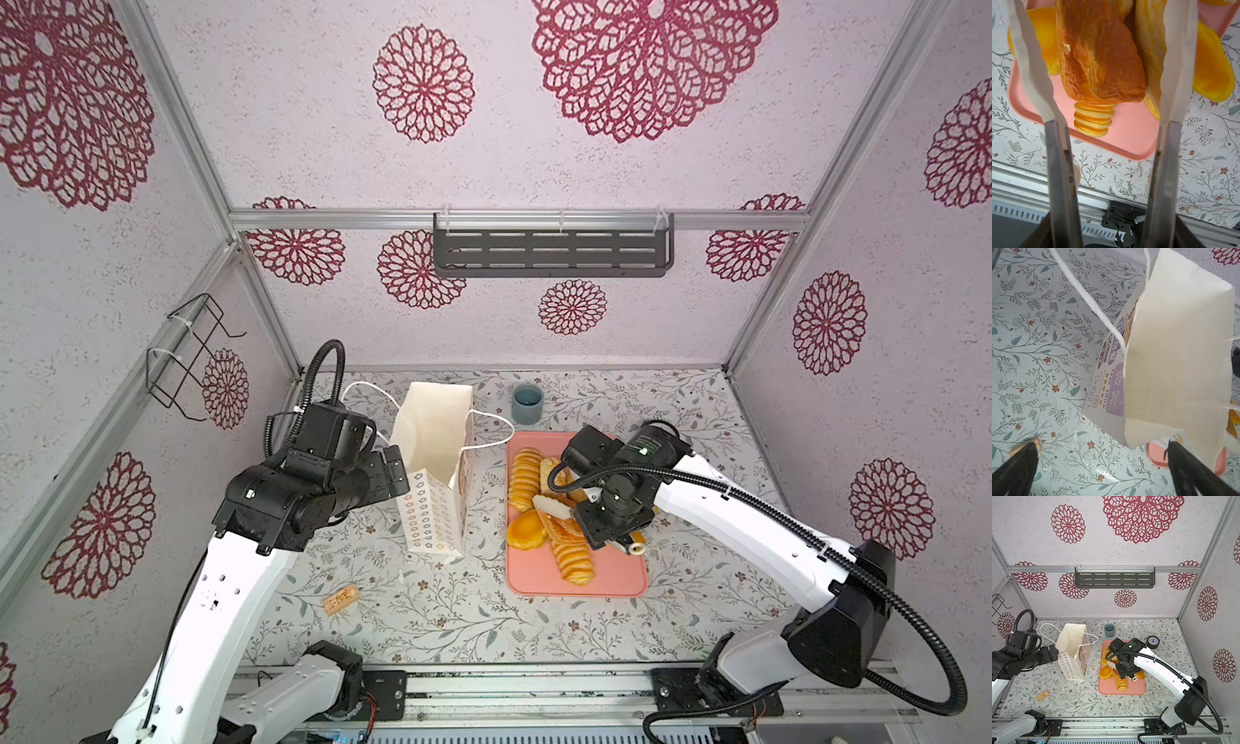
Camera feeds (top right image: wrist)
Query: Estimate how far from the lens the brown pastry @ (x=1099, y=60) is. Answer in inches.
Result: Approximately 5.3 in.
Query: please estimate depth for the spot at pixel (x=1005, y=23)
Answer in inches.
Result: Approximately 7.4 in.
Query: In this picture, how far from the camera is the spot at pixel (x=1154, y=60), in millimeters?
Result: Approximately 172 mm.
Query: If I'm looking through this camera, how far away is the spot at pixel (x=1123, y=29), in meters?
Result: Approximately 0.140 m.
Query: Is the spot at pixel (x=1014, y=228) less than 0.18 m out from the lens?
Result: No.
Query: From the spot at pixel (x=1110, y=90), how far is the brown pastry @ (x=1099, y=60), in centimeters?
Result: Approximately 3.0 cm.
